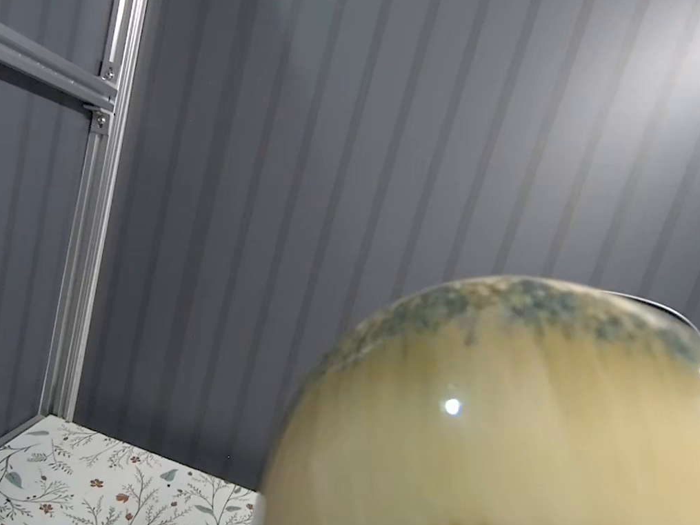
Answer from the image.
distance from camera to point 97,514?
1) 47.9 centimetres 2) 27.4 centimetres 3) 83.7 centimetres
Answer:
1
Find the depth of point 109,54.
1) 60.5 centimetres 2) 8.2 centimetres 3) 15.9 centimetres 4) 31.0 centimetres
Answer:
1
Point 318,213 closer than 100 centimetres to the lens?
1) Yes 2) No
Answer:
1
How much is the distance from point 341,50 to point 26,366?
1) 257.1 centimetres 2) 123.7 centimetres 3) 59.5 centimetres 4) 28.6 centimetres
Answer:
3
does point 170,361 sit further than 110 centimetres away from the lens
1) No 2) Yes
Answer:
1
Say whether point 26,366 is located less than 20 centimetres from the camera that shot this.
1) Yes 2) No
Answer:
2
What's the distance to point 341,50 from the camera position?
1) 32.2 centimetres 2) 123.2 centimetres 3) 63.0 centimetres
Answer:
3
